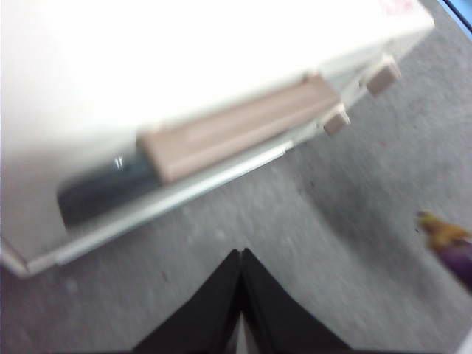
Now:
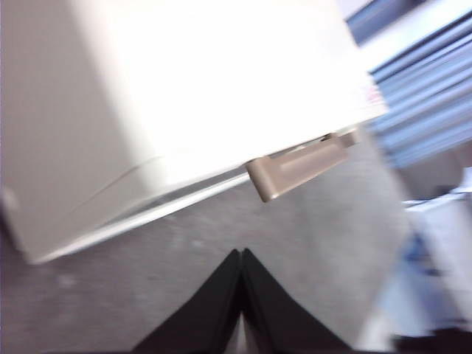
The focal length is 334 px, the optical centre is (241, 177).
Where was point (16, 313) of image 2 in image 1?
[23, 319]
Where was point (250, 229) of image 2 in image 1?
[291, 211]
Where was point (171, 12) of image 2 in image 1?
out of view
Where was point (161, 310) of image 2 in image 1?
[176, 309]
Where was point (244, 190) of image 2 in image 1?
[281, 167]
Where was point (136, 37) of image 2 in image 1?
out of view
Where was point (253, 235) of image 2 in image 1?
[295, 217]
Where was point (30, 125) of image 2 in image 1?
out of view
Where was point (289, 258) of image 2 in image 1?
[350, 239]
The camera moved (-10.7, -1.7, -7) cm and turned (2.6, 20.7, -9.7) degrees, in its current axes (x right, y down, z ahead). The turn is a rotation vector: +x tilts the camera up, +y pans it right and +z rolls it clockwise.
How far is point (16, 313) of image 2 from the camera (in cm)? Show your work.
Match in image 1: (23, 319)
Lens distortion: small
With the camera's turn undone = (23, 319) rotated by (-2.6, -20.7, 9.7) degrees = (-265, 335)
Parallax in x = -265 - 16 = -281 px
Pixels from centre = -265 - 241 = -506 px
Depth = (focal length * move right - pixels from centre * move ahead) / parallax = (334 * (-10.7) - (-506) * (-7)) / (-281) = (-3573.8 - 3542) / (-281) = -7115.8 / (-281) = 25.3 cm
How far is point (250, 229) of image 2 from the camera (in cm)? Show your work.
Match in image 1: (291, 211)
Lens distortion: small
With the camera's turn undone = (291, 211) rotated by (-2.6, -20.7, 9.7) degrees = (161, 225)
Parallax in x = 161 - 250 = -89 px
Pixels from centre = 161 - 241 = -80 px
Depth = (focal length * move right - pixels from centre * move ahead) / parallax = (334 * (-10.7) - (-80) * (-7)) / (-89) = (-3573.8 - 560) / (-89) = -4133.8 / (-89) = 46.4 cm
